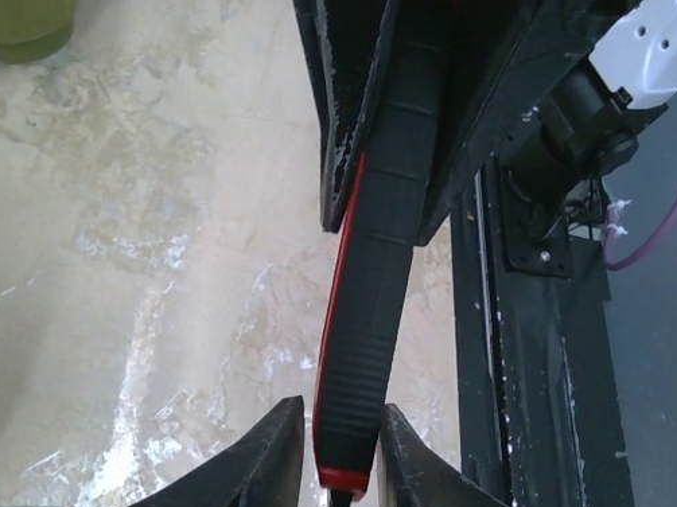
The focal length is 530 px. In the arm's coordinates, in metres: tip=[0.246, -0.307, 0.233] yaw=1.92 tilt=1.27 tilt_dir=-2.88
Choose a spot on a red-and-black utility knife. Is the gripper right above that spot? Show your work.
Red-and-black utility knife: at (388, 199)
Going straight down, the gripper lands at: (339, 412)
Gap right in the image ≈ 0.000 m
Gap up in the image ≈ 0.041 m
Image right, in the arm's axes = (cos(yaw), sin(yaw)) = (cos(1.92), sin(1.92)) = (-0.342, 0.940)
Image up, in the arm's axes = (-sin(yaw), cos(yaw)) = (-0.940, -0.342)
Move = gap right · image right + gap up · image up = 0.000 · (-0.342, 0.940) + 0.041 · (-0.940, -0.342) = (-0.039, -0.014) m
New position = tip + move = (0.246, -0.307) + (-0.039, -0.014) = (0.207, -0.321) m
Length of the move = √((-0.039)² + (-0.014)²) = 0.041 m
Lined up (within 0.02 m)? 0.041 ≥ 0.02, so no
